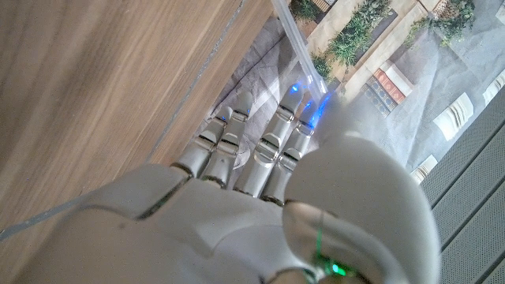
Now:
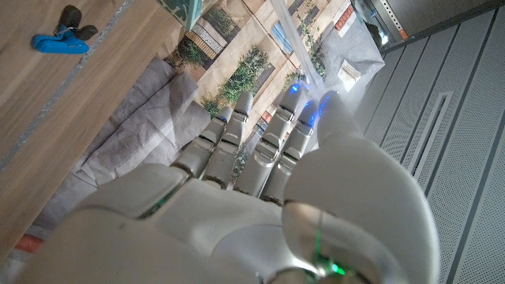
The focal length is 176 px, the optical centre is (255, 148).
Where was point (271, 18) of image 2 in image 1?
out of view
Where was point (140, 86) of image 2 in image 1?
[256, 46]
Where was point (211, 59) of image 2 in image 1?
[324, 12]
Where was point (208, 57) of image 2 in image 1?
[320, 10]
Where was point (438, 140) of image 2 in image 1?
out of view
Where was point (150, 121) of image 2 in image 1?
[261, 78]
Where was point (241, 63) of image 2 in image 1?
[356, 13]
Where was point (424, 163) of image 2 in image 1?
out of view
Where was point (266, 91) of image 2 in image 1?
[382, 45]
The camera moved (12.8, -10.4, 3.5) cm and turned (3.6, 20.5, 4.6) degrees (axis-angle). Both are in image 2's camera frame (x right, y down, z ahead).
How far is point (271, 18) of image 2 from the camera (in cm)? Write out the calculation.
Match in image 1: out of view, so can't triangulate
Estimated depth ≈ 70.6 cm
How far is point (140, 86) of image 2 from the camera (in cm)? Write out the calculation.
Match in image 1: (256, 46)
Lens distortion: small, but non-square pixels can throw off triangulation
Estimated depth ≈ 58.3 cm
